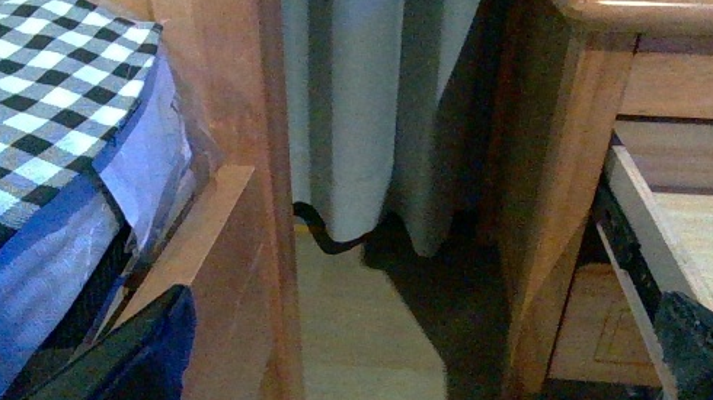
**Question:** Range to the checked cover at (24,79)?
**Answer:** About 260 mm.

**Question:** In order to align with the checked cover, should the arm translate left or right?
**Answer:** Left, I think.

